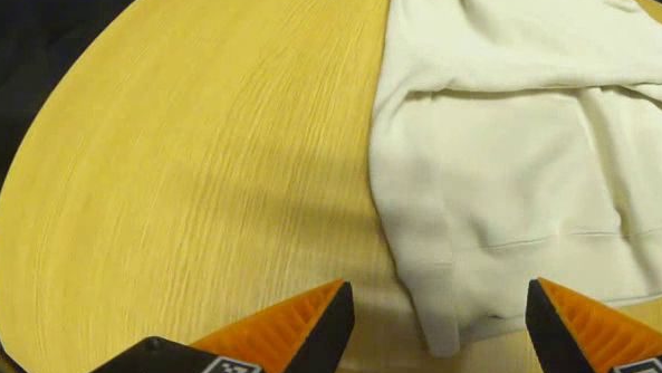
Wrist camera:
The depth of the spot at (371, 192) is 22.8 centimetres.
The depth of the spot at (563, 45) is 25.6 centimetres.
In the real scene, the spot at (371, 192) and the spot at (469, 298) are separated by 9.6 centimetres, point to point.
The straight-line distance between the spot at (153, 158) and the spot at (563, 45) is 37.4 centimetres.
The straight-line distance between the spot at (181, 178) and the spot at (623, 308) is 31.9 centimetres.
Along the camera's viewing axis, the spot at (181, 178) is 24.1 centimetres out.
